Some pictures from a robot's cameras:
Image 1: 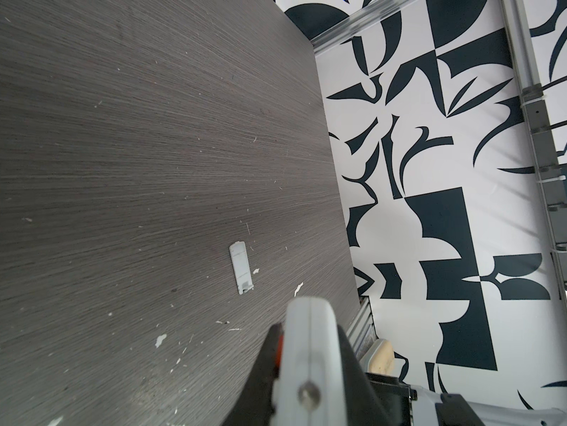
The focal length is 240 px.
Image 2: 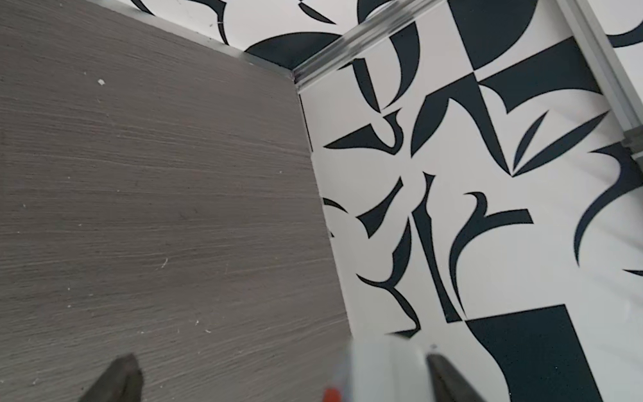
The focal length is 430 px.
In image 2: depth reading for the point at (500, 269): 0.664 m
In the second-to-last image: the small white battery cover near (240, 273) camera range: 0.318 m
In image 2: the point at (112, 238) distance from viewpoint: 0.438 m
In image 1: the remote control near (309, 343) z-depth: 0.075 m
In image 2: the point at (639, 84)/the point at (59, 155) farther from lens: the point at (639, 84)
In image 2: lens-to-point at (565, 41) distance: 0.612 m
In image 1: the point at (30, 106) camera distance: 0.184 m
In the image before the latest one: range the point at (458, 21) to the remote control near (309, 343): 0.753 m
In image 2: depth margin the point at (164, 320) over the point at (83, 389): 0.082 m
